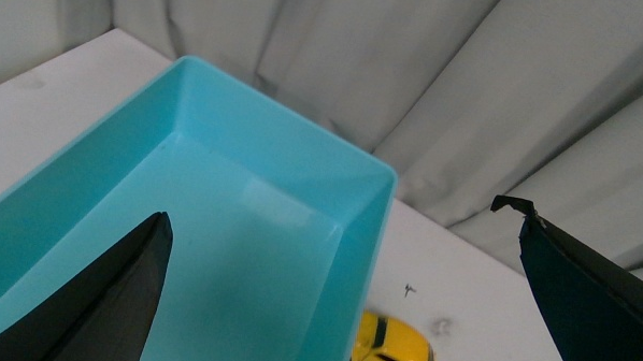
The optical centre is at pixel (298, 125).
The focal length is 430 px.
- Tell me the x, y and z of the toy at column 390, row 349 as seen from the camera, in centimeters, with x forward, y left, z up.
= (34.4, -7.5, -18.1)
